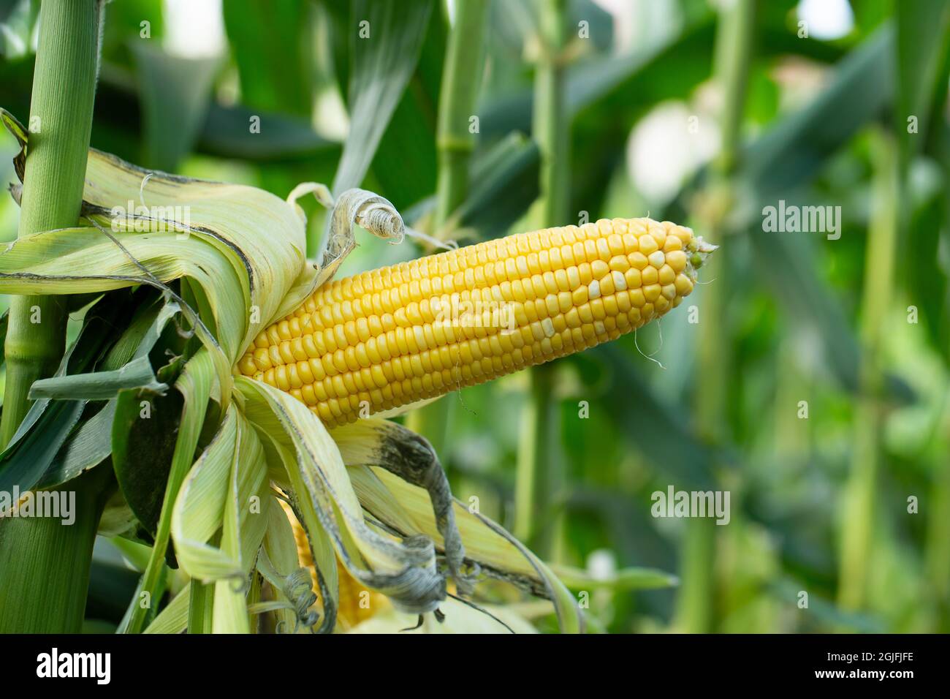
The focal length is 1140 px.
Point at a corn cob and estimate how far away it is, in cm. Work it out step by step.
Position in the image: (473, 314)
Edges: (245, 375), (712, 249)
Apparent size = √((712 - 245)² + (375 - 249)²) = 484 px
Actual size ≈ 17.5 cm
Distance from the camera = focal length × actual size / apparent size = 1140 × 17.5 / 484 = 41.2 cm
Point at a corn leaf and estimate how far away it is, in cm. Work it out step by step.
Position in the image: (341, 502)
Edges: (240, 376), (428, 610)
Apparent size = √((428 - 240)² + (610 - 376)²) = 300 px
Actual size ≈ 9.9 cm
Distance from the camera = focal length × actual size / apparent size = 1140 × 9.9 / 300 = 37.6 cm
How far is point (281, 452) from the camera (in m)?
0.407
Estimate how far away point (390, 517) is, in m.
0.431
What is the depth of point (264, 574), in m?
0.408
